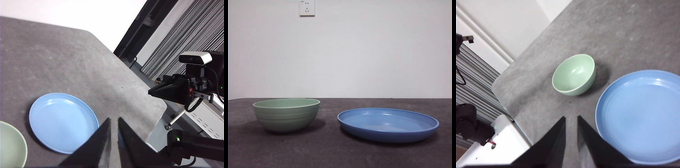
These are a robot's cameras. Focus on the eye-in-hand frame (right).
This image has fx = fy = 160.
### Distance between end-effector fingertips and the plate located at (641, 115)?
10 inches

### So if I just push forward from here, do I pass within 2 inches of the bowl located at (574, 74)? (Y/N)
N

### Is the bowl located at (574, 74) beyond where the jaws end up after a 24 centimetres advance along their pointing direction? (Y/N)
Y

